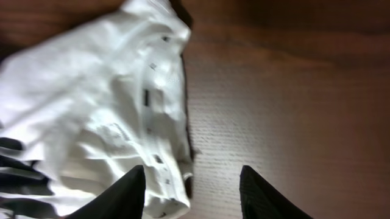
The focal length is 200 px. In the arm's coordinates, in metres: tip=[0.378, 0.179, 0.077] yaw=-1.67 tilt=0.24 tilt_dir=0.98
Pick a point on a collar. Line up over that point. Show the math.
Collar: at (155, 91)
Spot straight below the gripper: (214, 118)
Offset right in the picture ≈ -0.052 m
Offset up in the picture ≈ 0.024 m
Picture right, in the arm's axes = (cos(yaw), sin(yaw)) = (cos(-1.67), sin(-1.67)) = (-0.099, -0.995)
Picture up, in the arm's axes = (-sin(yaw), cos(yaw)) = (0.995, -0.099)
Move = offset right × picture right + offset up × picture up = -0.052 × (-0.099, -0.995) + 0.024 × (0.995, -0.099) = (0.029, 0.049) m
Goal = tip + move = (0.378, 0.179) + (0.029, 0.049) = (0.407, 0.228) m
Length of the move = √(0.029² + 0.049²) = 0.057 m
Already lined up (within 0.02 m)? 0.057 ≥ 0.02, so no
